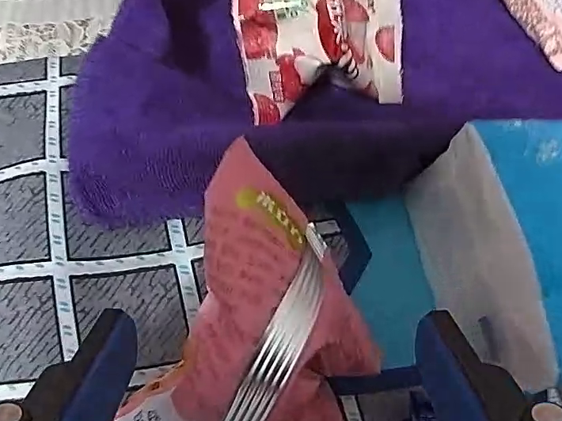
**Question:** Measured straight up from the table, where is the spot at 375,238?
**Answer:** Approx. 0.0 cm.

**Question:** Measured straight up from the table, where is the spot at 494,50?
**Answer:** Approx. 0.0 cm.

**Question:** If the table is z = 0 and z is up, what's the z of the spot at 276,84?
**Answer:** Approx. 1.6 cm.

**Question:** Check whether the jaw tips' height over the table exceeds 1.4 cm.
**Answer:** Yep.

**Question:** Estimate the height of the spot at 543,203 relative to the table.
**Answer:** Approx. 5.6 cm.

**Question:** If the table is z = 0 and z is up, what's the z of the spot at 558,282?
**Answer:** Approx. 5.5 cm.

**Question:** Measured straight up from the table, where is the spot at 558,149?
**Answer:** Approx. 5.8 cm.

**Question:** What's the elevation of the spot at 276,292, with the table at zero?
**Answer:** Approx. 5.0 cm.

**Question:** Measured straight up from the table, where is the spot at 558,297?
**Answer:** Approx. 5.5 cm.

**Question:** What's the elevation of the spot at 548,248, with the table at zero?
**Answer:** Approx. 5.6 cm.

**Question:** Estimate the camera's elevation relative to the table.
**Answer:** Approx. 15.7 cm.

